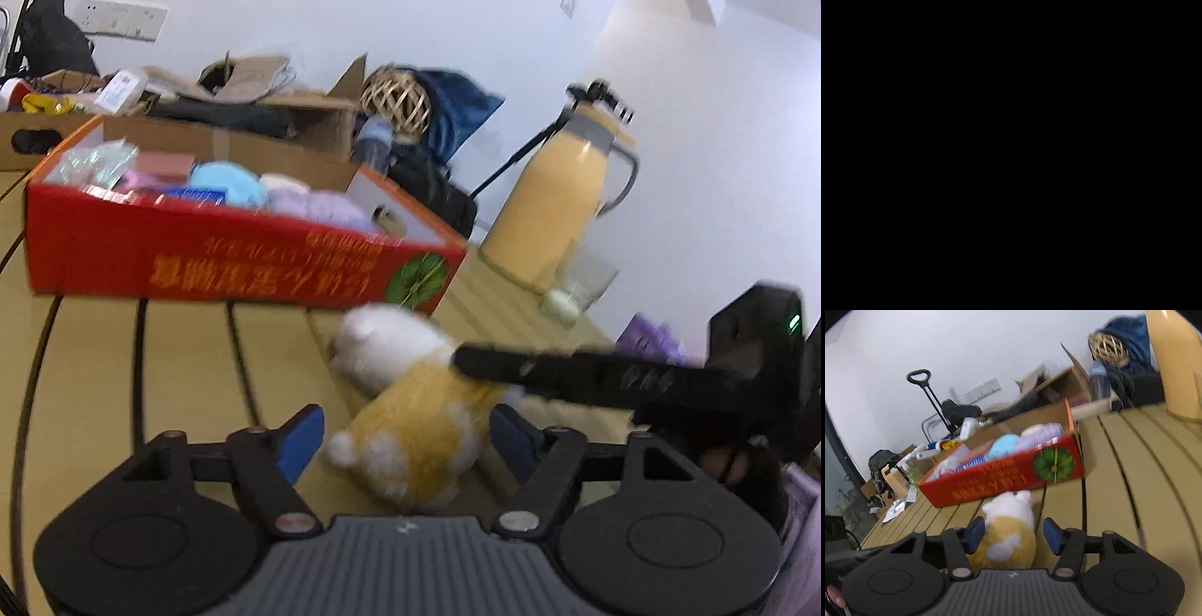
<question>In terms of distance to the camera, which is greater: pixel (909, 496) or the red box at pixel (1004, 477)? Answer in JSON.</question>
<answer>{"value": "pixel (909, 496)"}</answer>
<question>In terms of distance to the camera, which is greater: pixel (1095, 365) or pixel (902, 471)? Answer in JSON.</question>
<answer>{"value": "pixel (902, 471)"}</answer>
<question>In terms of distance to the camera, which is greater: pixel (1082, 438) or pixel (970, 514)? Answer in JSON.</question>
<answer>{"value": "pixel (1082, 438)"}</answer>
<question>In terms of distance to the camera, which is greater: pixel (966, 389) or pixel (900, 408)? Answer in JSON.</question>
<answer>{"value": "pixel (900, 408)"}</answer>
<question>Estimate the true distance between the red box at pixel (1004, 477) and pixel (1082, 438). In inches, please. Answer in JSON.</question>
<answer>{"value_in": 7.5}</answer>
<question>Estimate the distance that separates pixel (1095, 365) and pixel (902, 471). In inches, please. Answer in JSON.</question>
<answer>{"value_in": 32.6}</answer>
<question>Estimate, in the real 3D scene, the distance from pixel (966, 389) to pixel (909, 496). In inches, please. Answer in JSON.</question>
<answer>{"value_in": 31.6}</answer>
